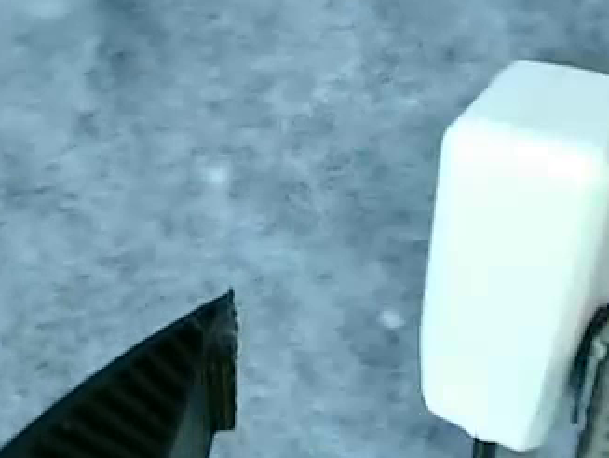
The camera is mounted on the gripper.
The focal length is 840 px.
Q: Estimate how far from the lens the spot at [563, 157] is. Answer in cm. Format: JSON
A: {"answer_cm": 10.6}
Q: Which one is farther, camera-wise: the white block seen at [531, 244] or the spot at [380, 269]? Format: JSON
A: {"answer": "spot at [380, 269]"}
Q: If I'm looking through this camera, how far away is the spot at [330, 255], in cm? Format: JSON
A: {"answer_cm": 14.2}
